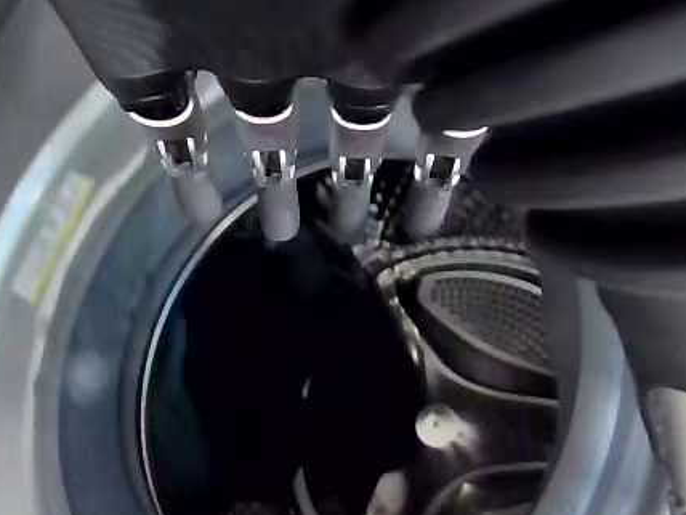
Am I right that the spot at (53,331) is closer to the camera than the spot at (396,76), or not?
No
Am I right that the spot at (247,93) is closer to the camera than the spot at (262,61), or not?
No
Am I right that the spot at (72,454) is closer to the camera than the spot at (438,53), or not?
No
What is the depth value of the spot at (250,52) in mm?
Around 81 mm
